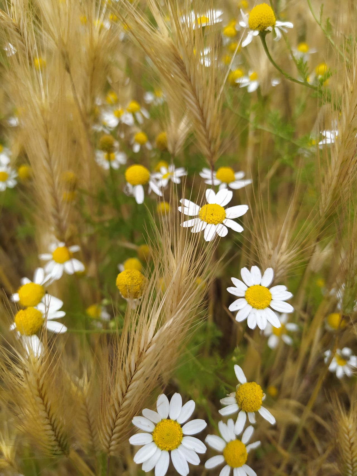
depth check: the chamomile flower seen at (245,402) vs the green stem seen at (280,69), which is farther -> The green stem is the more distant one.
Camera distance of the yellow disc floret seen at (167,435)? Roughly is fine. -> Looks like 14 cm.
